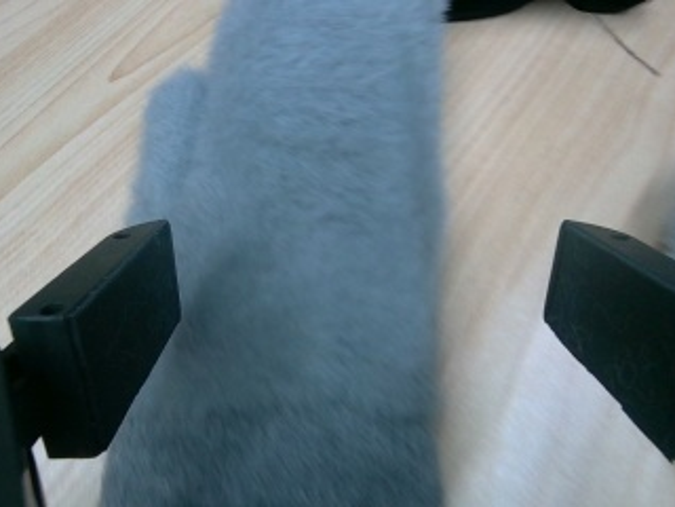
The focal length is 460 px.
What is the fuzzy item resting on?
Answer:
A light wood-grain surface
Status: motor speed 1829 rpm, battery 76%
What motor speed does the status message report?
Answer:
The motor speed is 1829 rpm.
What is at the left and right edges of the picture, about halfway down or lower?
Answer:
They are the two dark jaws of the gripper.
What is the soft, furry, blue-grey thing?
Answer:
A piece of plush fabric
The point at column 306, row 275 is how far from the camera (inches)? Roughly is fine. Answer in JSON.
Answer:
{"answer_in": 5}
